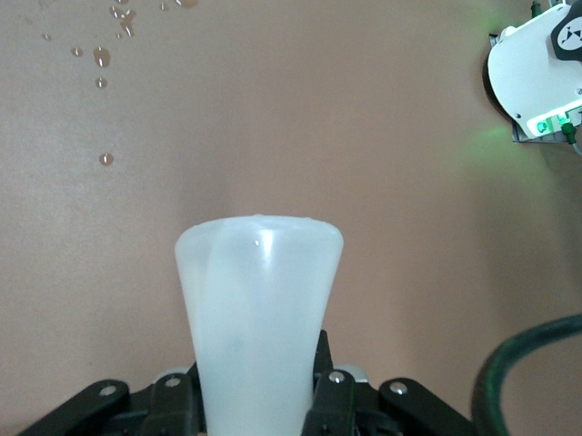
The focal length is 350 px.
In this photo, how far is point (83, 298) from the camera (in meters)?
0.279

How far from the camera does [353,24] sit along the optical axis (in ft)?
1.481

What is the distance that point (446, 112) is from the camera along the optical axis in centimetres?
49.3

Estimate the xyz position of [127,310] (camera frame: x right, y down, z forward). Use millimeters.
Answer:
(-137, 75, 290)

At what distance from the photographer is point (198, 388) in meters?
0.116

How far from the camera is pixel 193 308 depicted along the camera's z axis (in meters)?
0.126

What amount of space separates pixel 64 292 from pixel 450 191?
0.447 meters

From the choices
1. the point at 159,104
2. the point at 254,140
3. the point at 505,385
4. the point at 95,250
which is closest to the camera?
the point at 95,250

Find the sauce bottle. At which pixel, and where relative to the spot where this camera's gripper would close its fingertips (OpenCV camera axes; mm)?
(259, 299), offset (0, -34, -49)

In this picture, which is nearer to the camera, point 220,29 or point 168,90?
point 168,90

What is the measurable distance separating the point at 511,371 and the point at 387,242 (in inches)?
9.80

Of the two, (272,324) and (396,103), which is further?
(396,103)

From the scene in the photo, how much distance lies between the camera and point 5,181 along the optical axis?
0.892 feet

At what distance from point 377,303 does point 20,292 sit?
1.080 ft

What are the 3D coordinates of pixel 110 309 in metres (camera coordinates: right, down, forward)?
(-0.149, 0.073, 0.285)

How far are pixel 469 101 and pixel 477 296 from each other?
0.284 m

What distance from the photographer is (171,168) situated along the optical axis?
32.5cm

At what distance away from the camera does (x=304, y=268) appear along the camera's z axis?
0.121 m
